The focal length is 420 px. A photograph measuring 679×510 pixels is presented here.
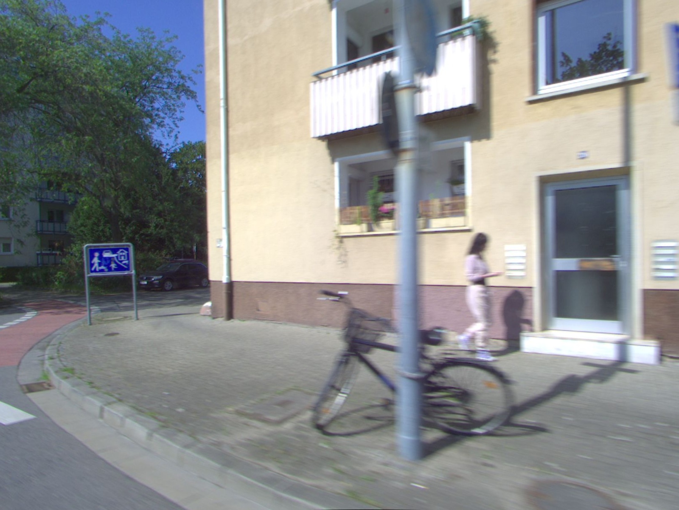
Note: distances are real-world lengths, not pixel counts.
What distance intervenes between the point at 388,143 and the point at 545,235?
160 inches

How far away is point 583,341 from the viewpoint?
5.32 meters

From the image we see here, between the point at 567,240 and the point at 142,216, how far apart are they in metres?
35.1

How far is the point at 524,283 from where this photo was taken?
5948 millimetres

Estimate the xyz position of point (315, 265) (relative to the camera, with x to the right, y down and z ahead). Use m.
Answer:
(-0.47, 0.21, 8.18)

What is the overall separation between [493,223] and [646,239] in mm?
1945

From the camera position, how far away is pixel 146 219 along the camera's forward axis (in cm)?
3513

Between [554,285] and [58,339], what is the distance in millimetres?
8969

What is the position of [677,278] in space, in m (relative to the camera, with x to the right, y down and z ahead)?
(4.19, 0.27, 4.92)

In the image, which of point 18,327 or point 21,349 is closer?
point 21,349

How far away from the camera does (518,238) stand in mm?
5997

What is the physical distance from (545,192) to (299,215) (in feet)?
14.9

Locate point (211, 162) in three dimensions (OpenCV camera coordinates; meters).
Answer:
(-2.97, -2.07, 9.97)

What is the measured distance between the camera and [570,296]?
5.79 meters

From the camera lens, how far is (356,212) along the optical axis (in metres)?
7.62

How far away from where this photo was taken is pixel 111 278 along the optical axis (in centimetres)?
2271

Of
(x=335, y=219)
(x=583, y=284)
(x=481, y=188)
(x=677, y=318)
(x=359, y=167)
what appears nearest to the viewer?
(x=677, y=318)

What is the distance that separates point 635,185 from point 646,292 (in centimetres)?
133

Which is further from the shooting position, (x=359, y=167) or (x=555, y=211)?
(x=359, y=167)

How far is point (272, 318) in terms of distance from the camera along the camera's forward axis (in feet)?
29.0

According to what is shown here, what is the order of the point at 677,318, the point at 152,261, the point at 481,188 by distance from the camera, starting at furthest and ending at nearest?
the point at 152,261, the point at 481,188, the point at 677,318

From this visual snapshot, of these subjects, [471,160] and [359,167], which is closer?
[471,160]

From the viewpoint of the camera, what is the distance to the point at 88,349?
23.6 ft
